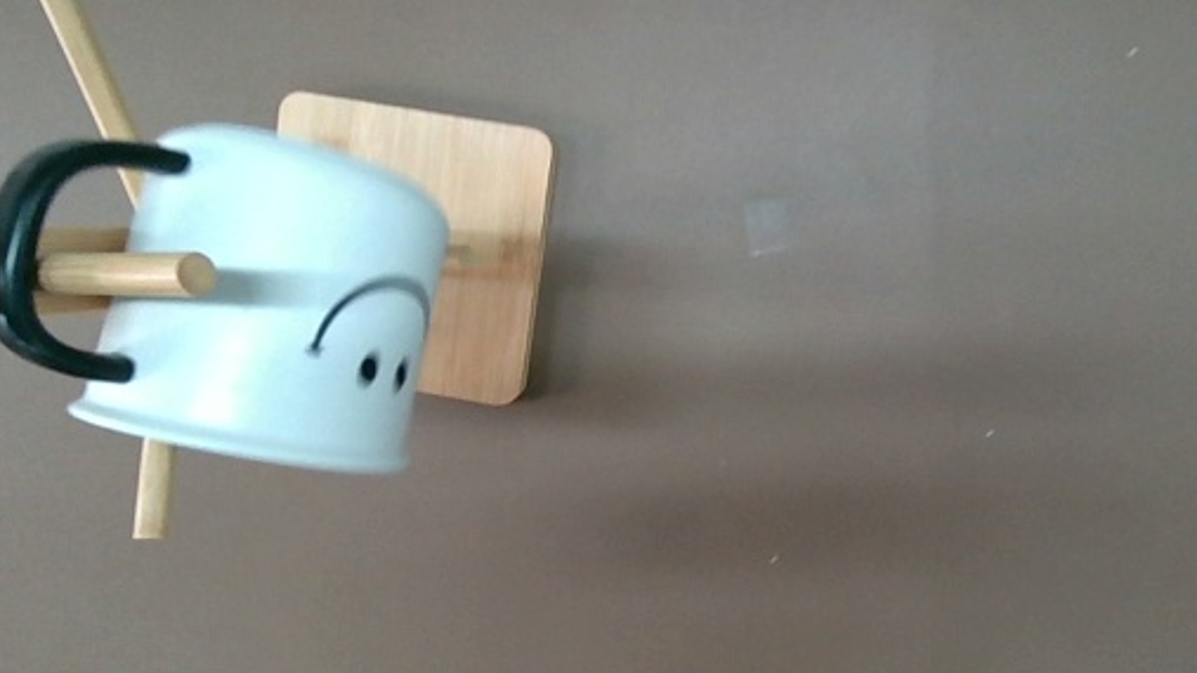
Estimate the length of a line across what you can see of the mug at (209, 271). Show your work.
Actual size ≈ 8.8 cm
Edge pixels: (176, 442), (238, 125)
Size in the image = sqrt((238 - 176)^2 + (442 - 125)^2) = 323 px
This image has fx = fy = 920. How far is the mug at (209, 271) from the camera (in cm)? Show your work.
Depth = focal length * actual size / size in the image = 920 * 8.8 / 323 = 25.1 cm
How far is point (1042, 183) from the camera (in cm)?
50.3
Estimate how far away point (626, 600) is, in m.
0.557
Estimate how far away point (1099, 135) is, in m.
0.497
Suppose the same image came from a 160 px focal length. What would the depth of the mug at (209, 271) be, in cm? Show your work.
Depth = focal length * actual size / size in the image = 160 * 8.8 / 323 = 4.4 cm
